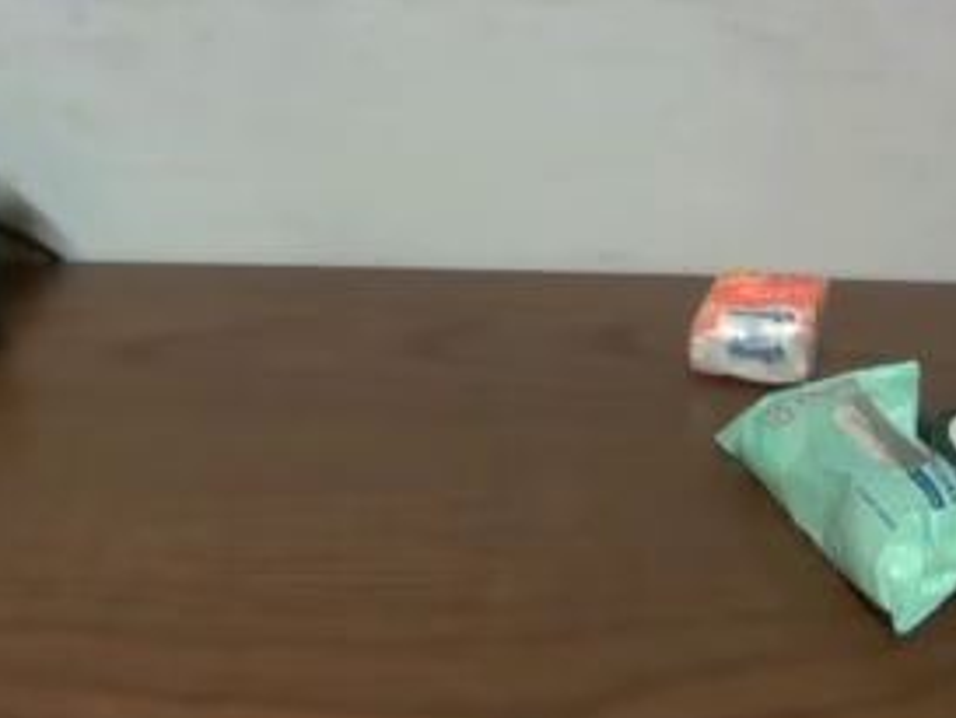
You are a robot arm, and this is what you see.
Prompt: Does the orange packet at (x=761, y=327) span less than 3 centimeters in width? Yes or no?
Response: No.

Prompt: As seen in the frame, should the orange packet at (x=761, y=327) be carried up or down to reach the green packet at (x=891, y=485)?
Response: Down.

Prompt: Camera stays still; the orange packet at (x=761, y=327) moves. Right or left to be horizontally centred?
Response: Left.

